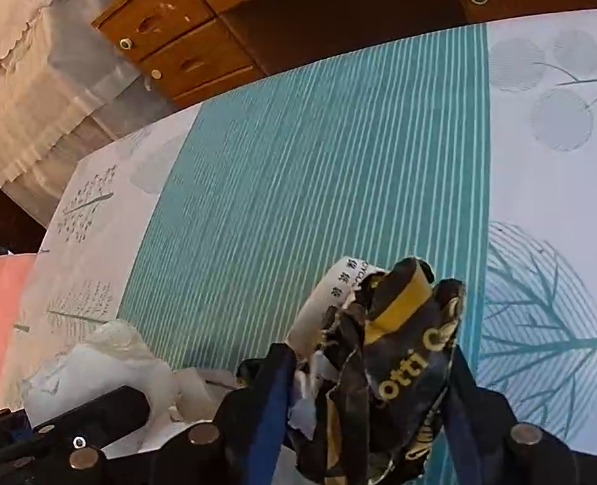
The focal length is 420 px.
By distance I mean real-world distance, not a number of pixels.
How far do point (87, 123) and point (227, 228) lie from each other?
1169 mm

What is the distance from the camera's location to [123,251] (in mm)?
293

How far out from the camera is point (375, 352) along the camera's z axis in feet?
0.319

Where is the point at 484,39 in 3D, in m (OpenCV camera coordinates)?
(0.099, -0.114, 0.194)

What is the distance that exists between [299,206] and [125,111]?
3.723ft

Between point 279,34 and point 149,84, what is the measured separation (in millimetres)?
471

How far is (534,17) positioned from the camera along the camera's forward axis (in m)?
0.182

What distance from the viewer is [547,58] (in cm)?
16.5

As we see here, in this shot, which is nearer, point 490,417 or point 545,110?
point 490,417

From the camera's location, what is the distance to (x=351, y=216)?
0.186 m

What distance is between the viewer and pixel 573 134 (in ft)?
0.463

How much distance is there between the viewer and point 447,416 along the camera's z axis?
9.2 centimetres

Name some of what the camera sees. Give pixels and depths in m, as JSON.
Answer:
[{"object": "crumpled black-and-yellow foil wrapper", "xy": [385, 378], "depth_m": 0.094}]

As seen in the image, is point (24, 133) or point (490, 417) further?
point (24, 133)

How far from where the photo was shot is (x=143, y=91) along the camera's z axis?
1.153 meters

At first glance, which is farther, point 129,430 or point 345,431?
point 129,430

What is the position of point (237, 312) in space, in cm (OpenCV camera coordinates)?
(-3.0, 3.4, 19.8)

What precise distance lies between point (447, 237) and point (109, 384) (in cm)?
14.9
